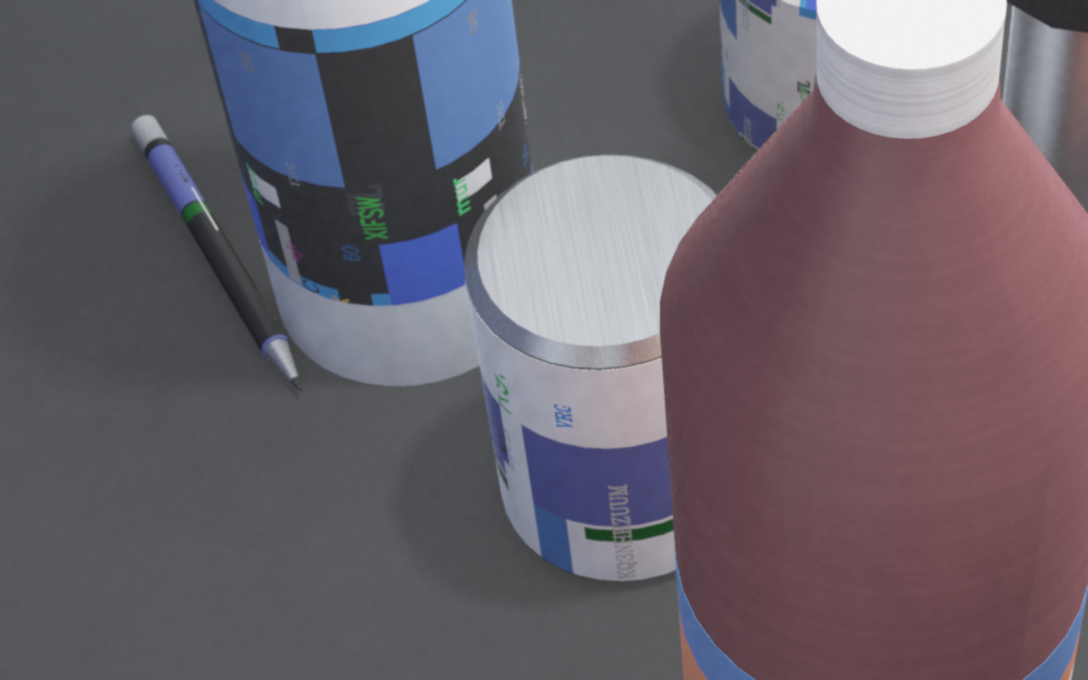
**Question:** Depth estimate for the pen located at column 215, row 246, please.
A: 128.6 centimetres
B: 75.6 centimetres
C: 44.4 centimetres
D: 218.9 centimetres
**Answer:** B

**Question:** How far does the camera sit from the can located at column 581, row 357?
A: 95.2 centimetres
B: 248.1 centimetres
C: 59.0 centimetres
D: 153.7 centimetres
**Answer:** C

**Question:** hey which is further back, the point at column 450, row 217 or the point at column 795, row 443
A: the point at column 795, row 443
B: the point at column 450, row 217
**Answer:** B

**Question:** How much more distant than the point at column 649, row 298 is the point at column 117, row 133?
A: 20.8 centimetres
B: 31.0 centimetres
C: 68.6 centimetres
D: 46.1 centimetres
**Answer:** A

